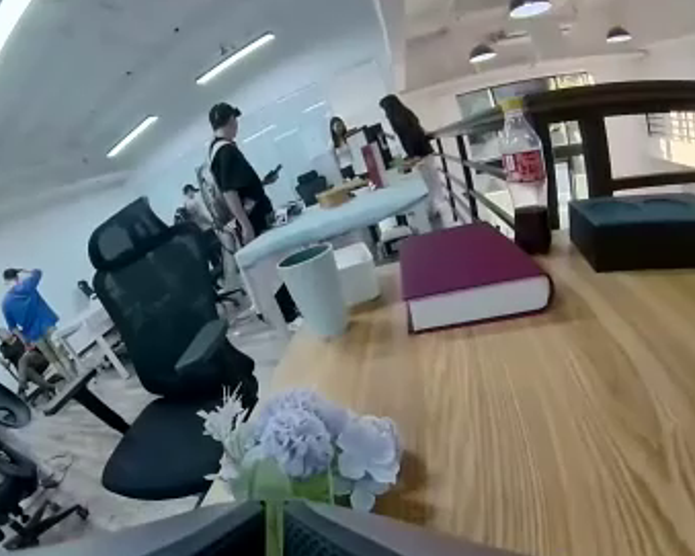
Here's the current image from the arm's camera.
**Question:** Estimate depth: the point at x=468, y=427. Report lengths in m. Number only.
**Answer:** 0.25

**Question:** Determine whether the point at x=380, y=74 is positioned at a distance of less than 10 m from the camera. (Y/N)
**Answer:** Y

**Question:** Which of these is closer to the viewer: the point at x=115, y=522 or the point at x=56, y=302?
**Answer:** point at x=115, y=522

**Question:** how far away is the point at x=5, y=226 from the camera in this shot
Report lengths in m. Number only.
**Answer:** 2.95

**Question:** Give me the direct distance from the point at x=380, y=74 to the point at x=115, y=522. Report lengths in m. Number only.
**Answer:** 6.01

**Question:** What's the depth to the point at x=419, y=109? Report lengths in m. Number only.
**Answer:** 6.93

